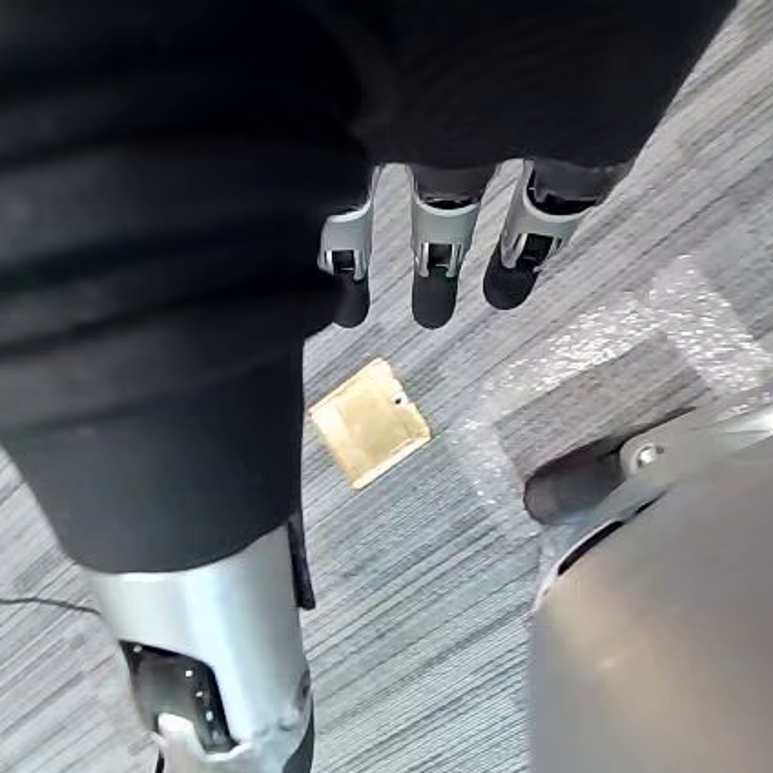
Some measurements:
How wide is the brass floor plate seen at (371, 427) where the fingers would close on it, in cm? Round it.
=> 11 cm
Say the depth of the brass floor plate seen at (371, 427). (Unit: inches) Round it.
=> 24 in
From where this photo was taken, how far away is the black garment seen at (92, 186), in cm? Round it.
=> 4 cm
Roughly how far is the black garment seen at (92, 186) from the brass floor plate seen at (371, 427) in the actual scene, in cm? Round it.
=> 57 cm
